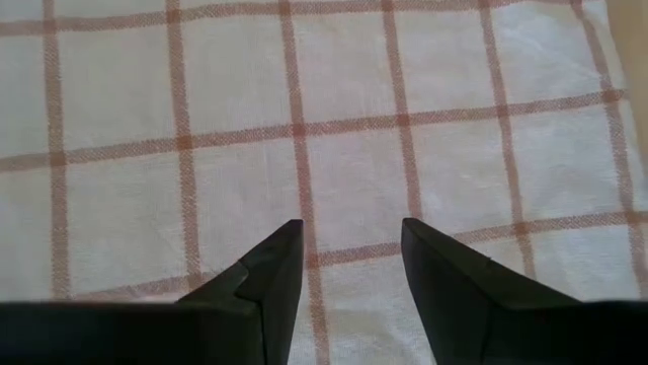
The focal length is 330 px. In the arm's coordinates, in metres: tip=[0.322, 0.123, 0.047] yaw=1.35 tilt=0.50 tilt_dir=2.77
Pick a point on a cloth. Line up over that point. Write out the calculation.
Cloth: at (213, 120)
Going straight down, the gripper lands at: (334, 234)
Gap right in the picture ≈ -0.061 m
Gap up in the picture ≈ 0.057 m
Picture right, in the arm's axes = (cos(yaw), sin(yaw)) = (cos(1.35), sin(1.35)) = (0.219, 0.976)
Picture up, in the arm's axes = (-sin(yaw), cos(yaw)) = (-0.976, 0.219)
Move = gap right * picture right + gap up * picture up = -0.061 * (0.219, 0.976) + 0.057 * (-0.976, 0.219) = (-0.069, -0.047) m
New position = tip + move = (0.322, 0.123) + (-0.069, -0.047) = (0.253, 0.076) m
Length of the move = sqrt((-0.069)^2 + (-0.047)^2) = 0.083 m
Lined up before moving (within 0.02 m)? 0.083 >= 0.02, so no
